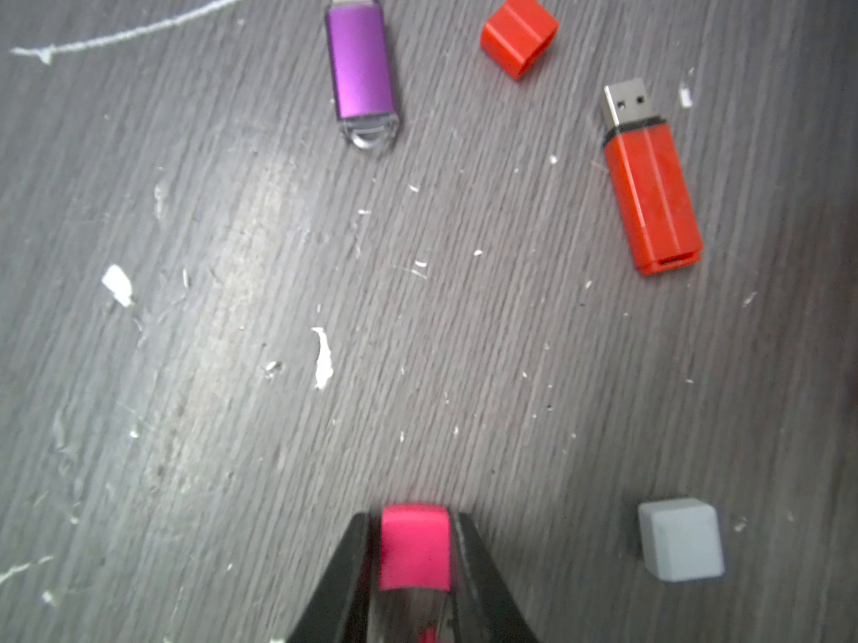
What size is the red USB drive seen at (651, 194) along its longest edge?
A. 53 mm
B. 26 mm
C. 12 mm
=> A.
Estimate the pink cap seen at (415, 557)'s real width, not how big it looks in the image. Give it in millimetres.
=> 17 mm
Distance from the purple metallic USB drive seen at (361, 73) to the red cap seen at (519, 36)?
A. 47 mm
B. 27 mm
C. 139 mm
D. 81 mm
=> A.
